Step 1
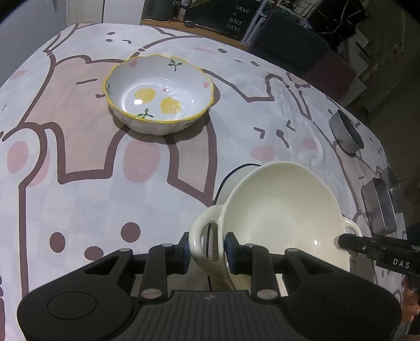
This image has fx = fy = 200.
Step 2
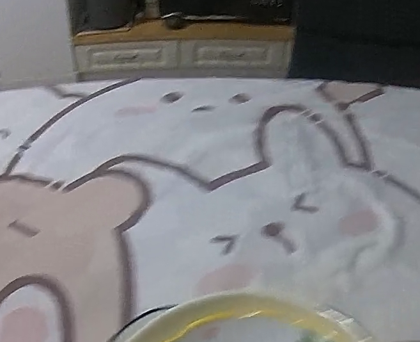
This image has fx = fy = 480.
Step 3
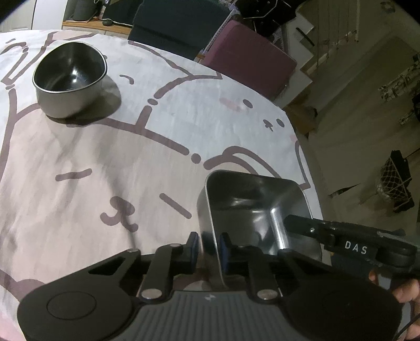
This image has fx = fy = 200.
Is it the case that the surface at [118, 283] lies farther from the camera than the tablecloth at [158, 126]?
no
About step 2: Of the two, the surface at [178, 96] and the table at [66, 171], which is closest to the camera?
the table at [66, 171]
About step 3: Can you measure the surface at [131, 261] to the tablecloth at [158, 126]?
17.3 cm
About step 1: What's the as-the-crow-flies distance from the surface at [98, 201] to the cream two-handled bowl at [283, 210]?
21.1 cm
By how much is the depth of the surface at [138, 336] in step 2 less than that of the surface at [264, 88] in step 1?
9.4 cm
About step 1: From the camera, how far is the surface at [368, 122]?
220.3 cm
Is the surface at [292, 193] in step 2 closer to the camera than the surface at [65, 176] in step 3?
no
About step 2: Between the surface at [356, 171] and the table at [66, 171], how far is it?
31.5 cm
